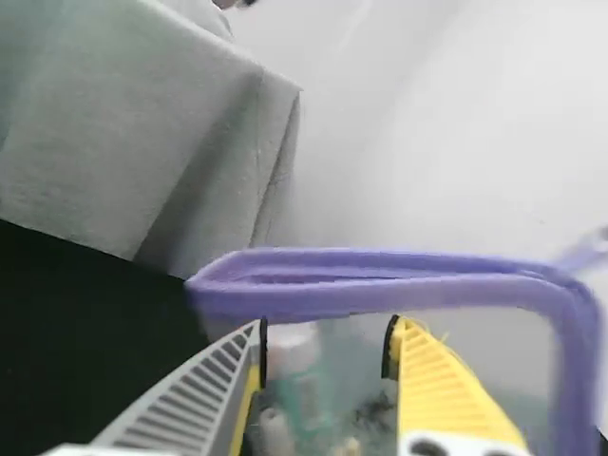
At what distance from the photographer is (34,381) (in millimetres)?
276

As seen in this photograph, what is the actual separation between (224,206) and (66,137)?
0.600ft

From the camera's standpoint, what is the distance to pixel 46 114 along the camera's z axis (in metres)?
0.402

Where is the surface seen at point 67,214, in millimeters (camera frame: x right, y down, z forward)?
(-229, -9, 439)

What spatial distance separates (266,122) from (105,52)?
18.2 cm

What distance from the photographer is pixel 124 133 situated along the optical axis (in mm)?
438

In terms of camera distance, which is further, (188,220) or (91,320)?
(188,220)

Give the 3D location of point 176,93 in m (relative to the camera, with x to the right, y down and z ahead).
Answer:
(-0.122, -0.134, 0.447)

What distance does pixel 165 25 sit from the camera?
0.415 meters

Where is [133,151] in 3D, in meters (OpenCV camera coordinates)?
(-0.167, -0.075, 0.450)

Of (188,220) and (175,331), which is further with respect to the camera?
(188,220)

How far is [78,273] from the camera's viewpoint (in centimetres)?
38.1

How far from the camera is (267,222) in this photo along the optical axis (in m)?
0.563

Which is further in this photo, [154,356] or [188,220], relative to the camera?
[188,220]

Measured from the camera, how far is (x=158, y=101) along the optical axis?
0.441m

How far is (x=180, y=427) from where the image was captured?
0.085 meters

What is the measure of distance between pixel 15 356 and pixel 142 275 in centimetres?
14.0

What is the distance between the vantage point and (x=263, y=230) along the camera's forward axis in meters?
0.566

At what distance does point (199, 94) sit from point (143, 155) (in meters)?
0.087

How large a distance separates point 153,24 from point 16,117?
0.152 meters

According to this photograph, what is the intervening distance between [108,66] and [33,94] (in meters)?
0.071
